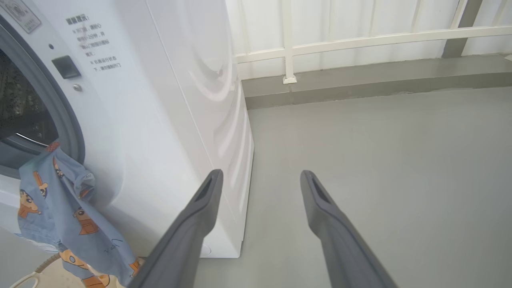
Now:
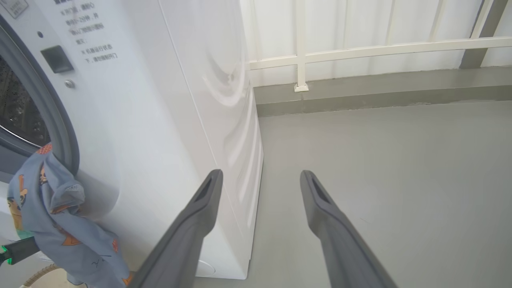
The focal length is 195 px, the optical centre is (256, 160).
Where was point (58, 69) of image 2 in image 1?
[67, 75]
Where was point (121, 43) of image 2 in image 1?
[123, 55]
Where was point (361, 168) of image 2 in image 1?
[345, 155]
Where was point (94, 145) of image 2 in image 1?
[99, 139]
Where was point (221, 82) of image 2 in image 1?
[209, 79]
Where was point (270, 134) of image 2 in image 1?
[261, 126]
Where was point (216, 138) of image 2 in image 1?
[206, 131]
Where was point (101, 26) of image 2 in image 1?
[107, 42]
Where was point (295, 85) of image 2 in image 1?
[283, 77]
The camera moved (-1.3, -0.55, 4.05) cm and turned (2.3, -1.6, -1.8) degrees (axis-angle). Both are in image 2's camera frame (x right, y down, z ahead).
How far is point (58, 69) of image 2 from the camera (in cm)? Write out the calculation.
Same point in image 1: (67, 75)
Lens distortion: too large to triangulate
Depth ≈ 17.8 cm
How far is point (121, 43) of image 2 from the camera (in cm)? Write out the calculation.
Same point in image 1: (123, 55)
Lens distortion: small
Corrected for the turn = (123, 55) rotated by (-2.3, 1.6, 1.8) degrees = (137, 63)
Shift in y = 63 − 43 = 20 px
Pixels from centre = 63 − 160 = -97 px
Depth = (focal length × move down − pixels from centre × move ahead) ÷ shift = (195 × (-0.55) − (-97) × 4.05) ÷ 20 = (-107.25 − (-392.85)) ÷ 20 = 285.6 ÷ 20 = 14.3 cm
